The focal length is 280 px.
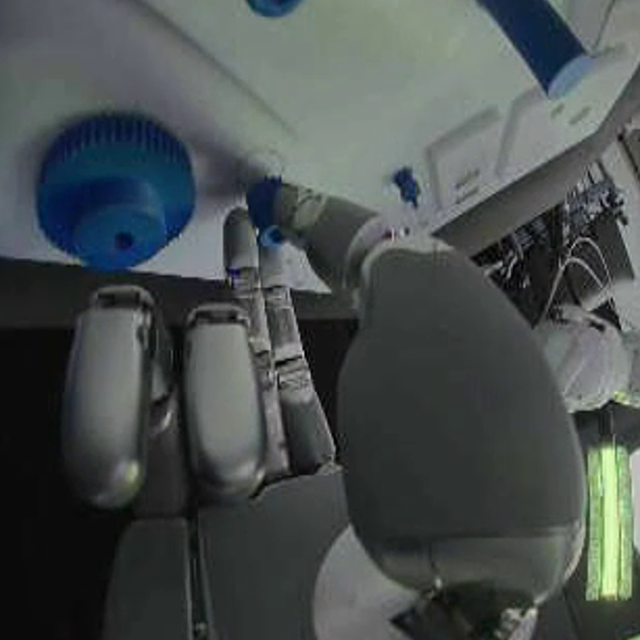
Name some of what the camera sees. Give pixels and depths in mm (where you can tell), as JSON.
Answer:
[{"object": "blue gear", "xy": [115, 190], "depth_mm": 74}, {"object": "blue cylinder", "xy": [532, 19]}]

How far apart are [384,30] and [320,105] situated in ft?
0.119

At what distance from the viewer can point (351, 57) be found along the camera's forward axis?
8.6cm

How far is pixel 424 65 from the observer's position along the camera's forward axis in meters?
0.097

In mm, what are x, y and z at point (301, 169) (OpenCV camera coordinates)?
(-10, -62, 139)

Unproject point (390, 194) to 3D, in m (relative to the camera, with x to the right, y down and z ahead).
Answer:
(0.053, -0.076, 0.200)

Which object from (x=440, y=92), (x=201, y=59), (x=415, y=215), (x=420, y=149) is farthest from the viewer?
(x=415, y=215)

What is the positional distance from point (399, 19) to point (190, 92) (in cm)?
7.4

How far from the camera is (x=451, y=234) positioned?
0.370 meters

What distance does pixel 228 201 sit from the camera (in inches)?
5.37

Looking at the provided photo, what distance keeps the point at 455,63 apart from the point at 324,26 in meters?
0.068

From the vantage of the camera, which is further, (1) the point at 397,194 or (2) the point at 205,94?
(1) the point at 397,194

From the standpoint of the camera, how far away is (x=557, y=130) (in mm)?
174

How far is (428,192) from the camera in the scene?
0.220 meters

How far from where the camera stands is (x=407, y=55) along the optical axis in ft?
0.294

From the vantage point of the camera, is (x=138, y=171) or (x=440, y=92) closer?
(x=138, y=171)

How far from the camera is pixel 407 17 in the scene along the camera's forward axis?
0.241 feet

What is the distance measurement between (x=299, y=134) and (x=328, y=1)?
53 mm
